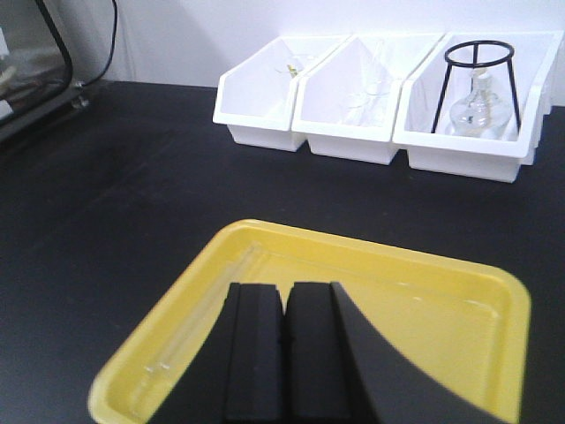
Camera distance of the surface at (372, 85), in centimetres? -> 77.2 cm
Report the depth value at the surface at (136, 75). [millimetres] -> 1163 mm
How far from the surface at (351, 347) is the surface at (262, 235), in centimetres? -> 43.6 cm
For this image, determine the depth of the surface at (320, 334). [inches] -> 4.0 in
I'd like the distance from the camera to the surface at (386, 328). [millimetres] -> 413 mm
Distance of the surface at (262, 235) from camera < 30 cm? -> No
